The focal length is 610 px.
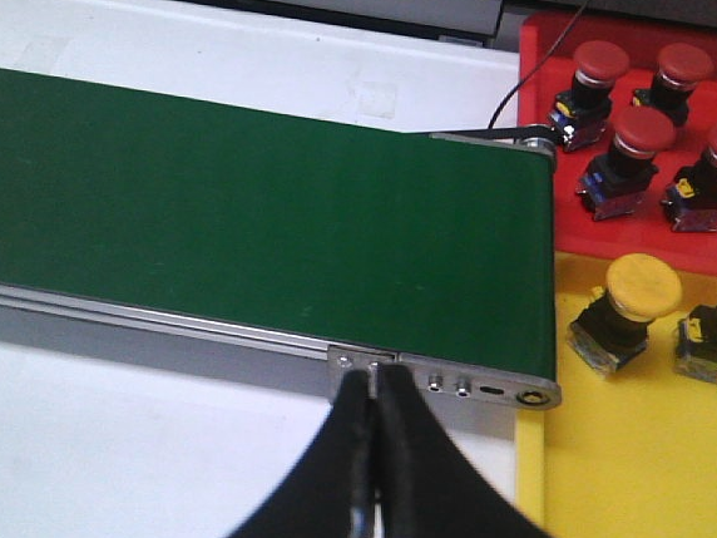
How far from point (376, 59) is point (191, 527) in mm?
389

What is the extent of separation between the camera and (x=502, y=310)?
0.310 metres

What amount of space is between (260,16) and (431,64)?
0.165 metres

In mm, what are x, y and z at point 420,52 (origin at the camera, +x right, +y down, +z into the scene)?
(55, -191, 535)

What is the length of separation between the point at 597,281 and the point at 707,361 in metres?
0.076

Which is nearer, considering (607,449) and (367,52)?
(607,449)

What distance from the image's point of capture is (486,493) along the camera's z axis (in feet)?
0.240

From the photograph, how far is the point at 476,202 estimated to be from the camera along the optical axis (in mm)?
350

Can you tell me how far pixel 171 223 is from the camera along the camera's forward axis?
337mm

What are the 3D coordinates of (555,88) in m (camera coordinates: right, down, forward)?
(0.165, -0.151, 0.507)

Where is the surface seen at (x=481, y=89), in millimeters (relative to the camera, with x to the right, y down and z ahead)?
(104, -151, 509)

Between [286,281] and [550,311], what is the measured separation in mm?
136

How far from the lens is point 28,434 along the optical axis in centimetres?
34.2

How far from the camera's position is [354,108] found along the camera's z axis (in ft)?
1.620

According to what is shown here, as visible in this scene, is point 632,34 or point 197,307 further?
point 632,34

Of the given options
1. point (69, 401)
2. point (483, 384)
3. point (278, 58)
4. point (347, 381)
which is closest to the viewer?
point (347, 381)

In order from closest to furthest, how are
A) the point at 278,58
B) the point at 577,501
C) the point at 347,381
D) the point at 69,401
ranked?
the point at 347,381
the point at 577,501
the point at 69,401
the point at 278,58

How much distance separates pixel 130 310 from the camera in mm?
309

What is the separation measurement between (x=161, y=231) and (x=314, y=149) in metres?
0.101

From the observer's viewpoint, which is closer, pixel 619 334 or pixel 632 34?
pixel 619 334

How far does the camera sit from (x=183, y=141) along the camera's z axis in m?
0.370

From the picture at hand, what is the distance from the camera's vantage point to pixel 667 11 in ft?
1.542

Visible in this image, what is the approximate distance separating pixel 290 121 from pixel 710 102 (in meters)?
0.359
